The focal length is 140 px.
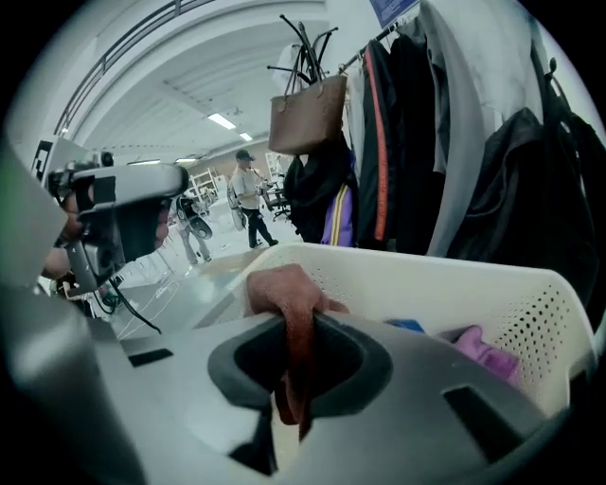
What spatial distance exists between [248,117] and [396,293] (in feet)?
13.85

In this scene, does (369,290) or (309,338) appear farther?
(369,290)

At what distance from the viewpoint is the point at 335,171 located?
1.623 ft

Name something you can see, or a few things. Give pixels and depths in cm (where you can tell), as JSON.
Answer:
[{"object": "red towel", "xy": [289, 296], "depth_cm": 10.0}, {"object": "basket wall", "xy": [454, 290]}]

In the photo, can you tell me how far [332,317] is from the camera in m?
0.09

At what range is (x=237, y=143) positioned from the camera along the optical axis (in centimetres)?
385.5

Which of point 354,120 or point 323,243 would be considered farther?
point 323,243

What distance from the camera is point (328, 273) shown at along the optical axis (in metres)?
0.16

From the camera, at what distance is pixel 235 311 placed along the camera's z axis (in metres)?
0.13

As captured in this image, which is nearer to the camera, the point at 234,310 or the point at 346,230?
the point at 234,310

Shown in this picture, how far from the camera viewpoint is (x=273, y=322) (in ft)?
0.28

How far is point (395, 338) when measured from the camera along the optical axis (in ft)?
0.19

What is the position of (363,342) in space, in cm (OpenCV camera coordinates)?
(3.1, 5.2, 6.1)

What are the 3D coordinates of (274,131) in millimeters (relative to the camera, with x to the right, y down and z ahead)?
(-118, -469, 521)

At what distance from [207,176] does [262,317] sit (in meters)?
5.45

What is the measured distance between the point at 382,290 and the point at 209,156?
5.66m

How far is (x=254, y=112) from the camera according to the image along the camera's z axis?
2523 mm

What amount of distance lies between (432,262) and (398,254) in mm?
32
